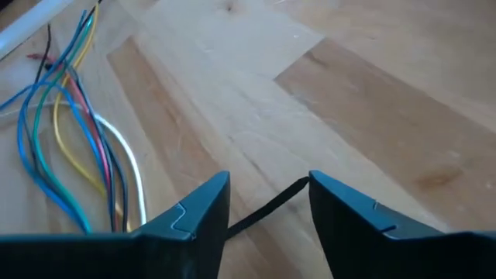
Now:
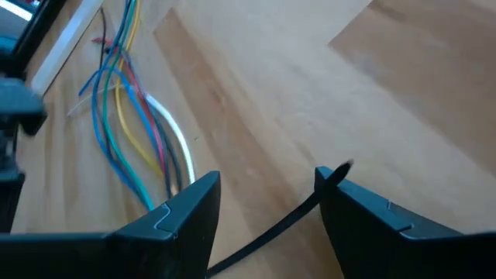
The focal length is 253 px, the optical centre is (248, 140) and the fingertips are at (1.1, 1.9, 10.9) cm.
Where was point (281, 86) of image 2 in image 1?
[233, 109]
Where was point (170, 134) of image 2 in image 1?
[117, 151]
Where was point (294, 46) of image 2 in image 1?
[245, 79]
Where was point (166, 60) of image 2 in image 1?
[119, 81]
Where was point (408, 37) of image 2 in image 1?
[334, 82]
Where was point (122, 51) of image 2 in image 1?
[67, 69]
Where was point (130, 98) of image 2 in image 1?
[74, 114]
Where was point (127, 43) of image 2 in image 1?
[75, 61]
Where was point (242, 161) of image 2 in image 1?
[194, 174]
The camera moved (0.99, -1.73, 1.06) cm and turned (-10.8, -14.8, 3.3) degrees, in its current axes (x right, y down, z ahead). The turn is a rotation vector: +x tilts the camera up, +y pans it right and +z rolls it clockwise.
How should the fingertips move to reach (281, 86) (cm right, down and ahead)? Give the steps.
In image 1: (233, 109)
Lens distortion: small
Without the rotation = (233, 109) rotated by (10.8, 14.8, -3.3) degrees = (297, 57)
Disparity in y = 57 − 86 = -29 px
Pixels from centre = 57 − 140 = -83 px
Depth = (focal length × move down − pixels from centre × move ahead) ÷ disparity = (253 × (-1.73) − (-83) × 1.06) ÷ (-29) = (-437.69 − (-87.98)) ÷ (-29) = -349.71 ÷ (-29) = 12.1 cm
Right of the camera = (x − centre x) × depth ÷ focal length = (281 − 248) × 12.1 ÷ 253 = 1.6 cm
Down from the camera = (y − centre y) × depth ÷ focal length = (86 − 140) × 12.1 ÷ 253 = -2.6 cm
From the fingertips = (right, down, depth) − fingertips = (1.6, -2.6, 12.1) − (1.1, 1.9, 10.9) = (0.5, -4.5, 1.2) cm
Between the fingers? no
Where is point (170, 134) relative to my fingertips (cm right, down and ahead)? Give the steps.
In image 1: (117, 151)
Lens distortion: small
Without the rotation = (117, 151) rotated by (10.8, 14.8, -3.3) degrees = (191, 109)
Disparity in y = 109 − 134 = -25 px
Pixels from centre = 109 − 140 = -31 px
Depth = (focal length × move down − pixels from centre × move ahead) ÷ disparity = (253 × (-1.73) − (-31) × 1.06) ÷ (-25) = (-437.69 − (-32.86)) ÷ (-25) = -404.83 ÷ (-25) = 16.2 cm
Right of the camera = (x − centre x) × depth ÷ focal length = (170 − 248) × 16.2 ÷ 253 = -5.0 cm
Down from the camera = (y − centre y) × depth ÷ focal length = (134 − 140) × 16.2 ÷ 253 = -0.4 cm
From the fingertips = (right, down, depth) − fingertips = (-5.0, -0.4, 16.2) − (1.1, 1.9, 10.9) = (-6.1, -2.3, 5.3) cm
Between the fingers? no
